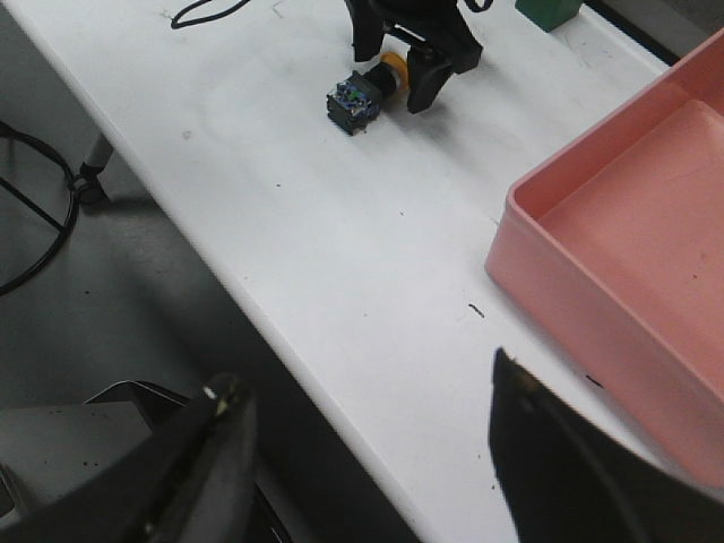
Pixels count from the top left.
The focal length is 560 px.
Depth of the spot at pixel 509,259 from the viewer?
about 399 millimetres
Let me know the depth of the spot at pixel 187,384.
about 1089 millimetres
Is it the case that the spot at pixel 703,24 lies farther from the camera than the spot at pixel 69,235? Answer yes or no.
no
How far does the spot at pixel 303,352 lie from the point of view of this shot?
about 406 millimetres
